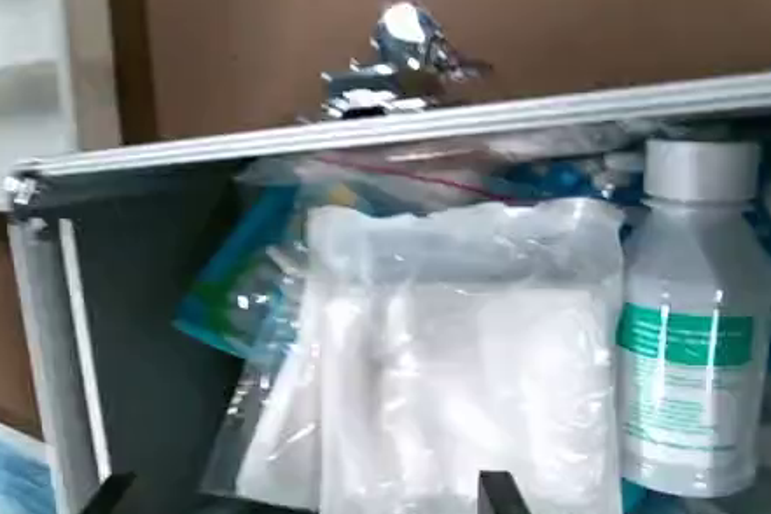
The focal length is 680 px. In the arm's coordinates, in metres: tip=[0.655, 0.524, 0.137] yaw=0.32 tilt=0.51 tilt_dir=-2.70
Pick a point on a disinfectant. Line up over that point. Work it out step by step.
Disinfectant: pixel (686, 354)
Going straight down, the gripper lands at: (418, 399)
Gap right in the image ≈ 0.072 m
Gap up in the image ≈ 0.020 m
Image right, in the arm's axes = (cos(yaw), sin(yaw)) = (cos(0.32), sin(0.32)) = (0.949, 0.315)
Image up, in the arm's axes = (-sin(yaw), cos(yaw)) = (-0.315, 0.949)
Move = gap right · image right + gap up · image up = 0.072 · (0.949, 0.315) + 0.020 · (-0.315, 0.949) = (0.062, 0.042) m
New position = tip + move = (0.655, 0.524) + (0.062, 0.042) = (0.717, 0.566) m
Length of the move = √(0.062² + 0.042²) = 0.075 m
Lined up before the move (within 0.02 m)? 0.075 ≥ 0.02, so no
